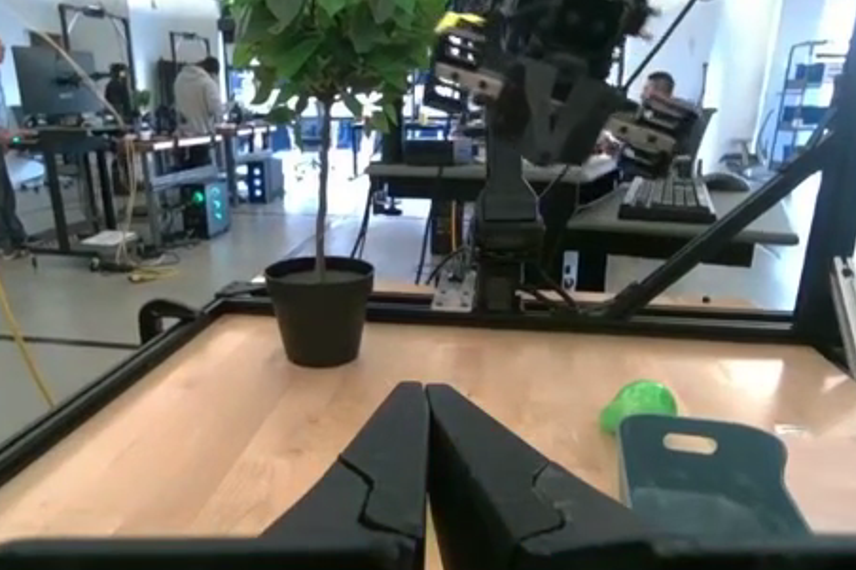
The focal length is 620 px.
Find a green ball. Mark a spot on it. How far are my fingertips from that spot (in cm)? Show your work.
Where the fingertips would meet: at (431, 416), depth: about 11.0 cm
Green ball: at (644, 396), depth: about 49.7 cm
Ahead = object depth - fingertip depth = 49.7 - 11.0 = 38.7 cm
Right of the fingertips: about 21.0 cm
Down from the fingertips: about 5.2 cm
Total distance = sqrt(ahead^2 + right^2 + down^2) = sqrt(38.7^2 + 21.0^2 + 5.2^2) = 44.3 cm
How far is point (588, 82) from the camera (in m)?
0.41
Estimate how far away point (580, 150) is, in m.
0.41
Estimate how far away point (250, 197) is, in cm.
607.2
